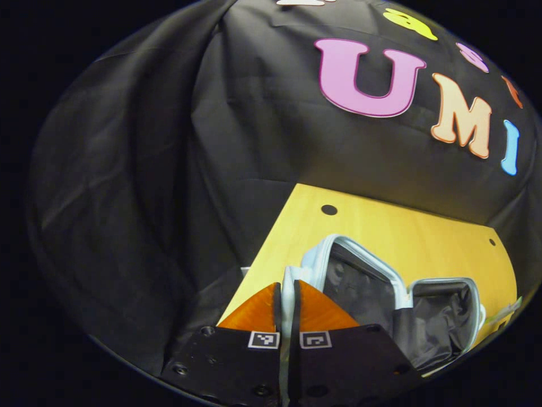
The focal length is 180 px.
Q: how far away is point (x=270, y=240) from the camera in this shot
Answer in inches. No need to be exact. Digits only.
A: 17
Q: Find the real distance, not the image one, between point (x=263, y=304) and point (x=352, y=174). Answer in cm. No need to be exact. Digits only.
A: 58
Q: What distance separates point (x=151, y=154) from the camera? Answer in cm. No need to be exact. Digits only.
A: 40
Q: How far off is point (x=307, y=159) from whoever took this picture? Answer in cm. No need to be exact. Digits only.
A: 60
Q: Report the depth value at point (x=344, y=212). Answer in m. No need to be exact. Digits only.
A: 0.53
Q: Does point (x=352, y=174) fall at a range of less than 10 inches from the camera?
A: no
